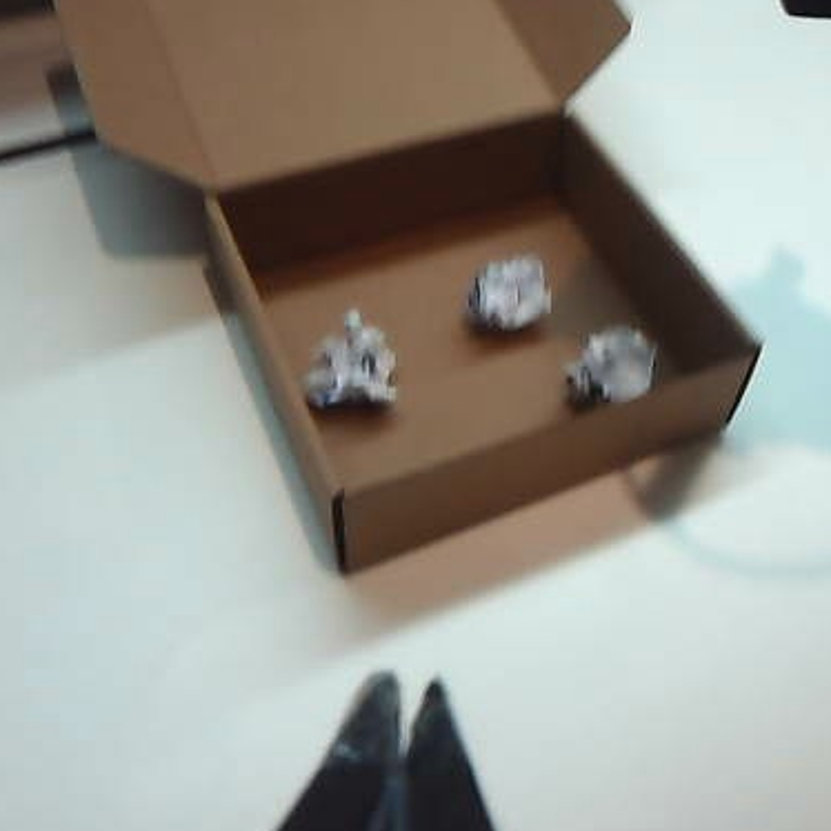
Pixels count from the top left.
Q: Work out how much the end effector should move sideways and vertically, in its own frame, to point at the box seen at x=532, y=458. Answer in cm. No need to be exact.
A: 2 centimeters right and 19 centimeters down
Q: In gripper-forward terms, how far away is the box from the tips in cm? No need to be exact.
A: 29 centimeters
